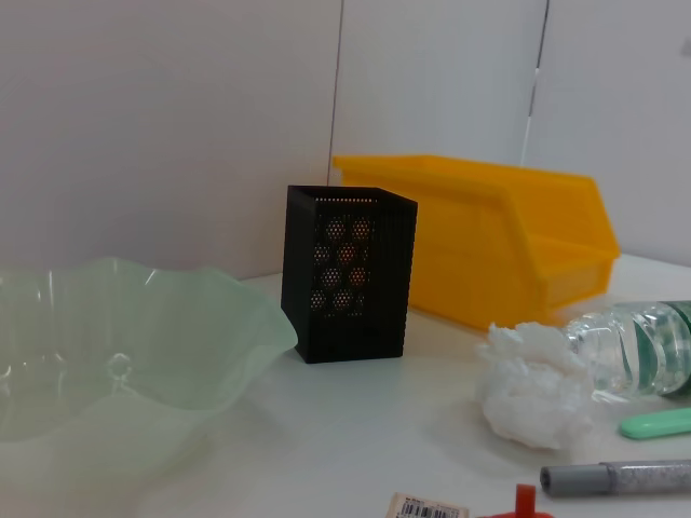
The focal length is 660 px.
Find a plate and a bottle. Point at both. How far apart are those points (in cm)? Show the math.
Plate: pixel (120, 346), depth ≈ 40.8 cm
Bottle: pixel (636, 346), depth ≈ 39.2 cm
Difference in the image plane ≈ 31.0 cm
Depth difference = 40.8 - 39.2 = 1.6 cm
Total distance = sqrt(difference in the image plane^2 + depth difference^2) = sqrt(31.0^2 + 1.6^2) = 31.0 cm
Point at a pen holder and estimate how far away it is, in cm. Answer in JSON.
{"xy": [348, 276], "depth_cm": 42.1}
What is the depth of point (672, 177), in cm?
81.6
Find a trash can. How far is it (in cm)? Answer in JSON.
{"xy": [485, 247], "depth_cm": 48.8}
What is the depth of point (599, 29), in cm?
85.7
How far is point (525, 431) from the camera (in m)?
0.333
